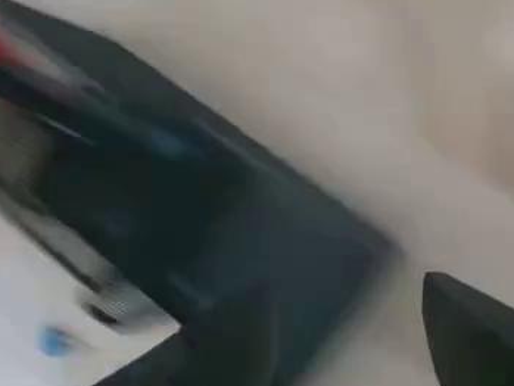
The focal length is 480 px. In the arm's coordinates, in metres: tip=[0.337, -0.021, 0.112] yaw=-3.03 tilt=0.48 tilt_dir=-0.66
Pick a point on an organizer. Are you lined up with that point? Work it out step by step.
Organizer: pixel (186, 229)
Going straight down, the gripper lands at: (429, 245)
Gap right in the image: about -0.118 m
Gap up in the image: about 0.004 m
Image right, in the arm's axes = (cos(yaw), sin(yaw)) = (cos(-3.03), sin(-3.03)) = (-0.994, -0.111)
Image up, in the arm's axes = (-sin(yaw), cos(yaw)) = (0.111, -0.994)
Move = gap right * image right + gap up * image up = -0.118 * (-0.994, -0.111) + 0.004 * (0.111, -0.994) = (0.118, 0.009) m
Target = tip + move = (0.337, -0.021) + (0.118, 0.009) = (0.455, -0.012) m
Length of the move = sqrt(0.118^2 + 0.009^2) = 0.118 m
Lined up (within 0.02 m)? 0.118 >= 0.02, so no
